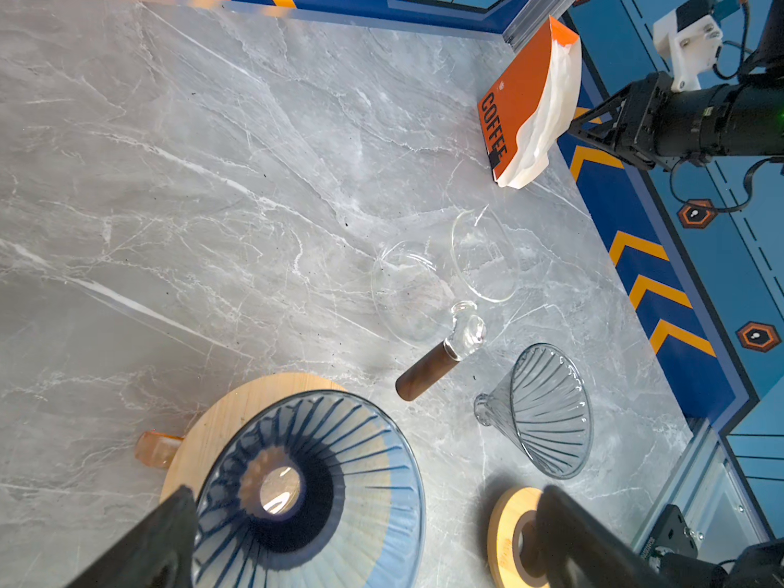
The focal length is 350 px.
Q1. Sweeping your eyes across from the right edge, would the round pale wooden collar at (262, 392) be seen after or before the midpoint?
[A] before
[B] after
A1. [B]

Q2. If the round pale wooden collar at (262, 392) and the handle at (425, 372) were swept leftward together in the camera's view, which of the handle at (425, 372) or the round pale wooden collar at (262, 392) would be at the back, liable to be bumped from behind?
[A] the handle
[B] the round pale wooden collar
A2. [A]

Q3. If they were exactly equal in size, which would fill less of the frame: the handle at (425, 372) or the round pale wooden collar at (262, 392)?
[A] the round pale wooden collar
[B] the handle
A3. [B]

